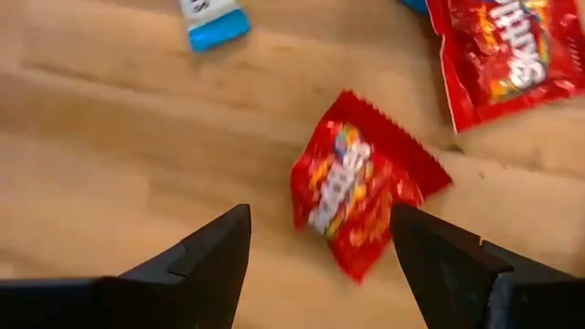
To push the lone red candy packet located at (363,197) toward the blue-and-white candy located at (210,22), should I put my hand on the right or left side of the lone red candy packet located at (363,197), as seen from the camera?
Right
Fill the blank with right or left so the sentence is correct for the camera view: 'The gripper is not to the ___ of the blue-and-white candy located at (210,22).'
Left
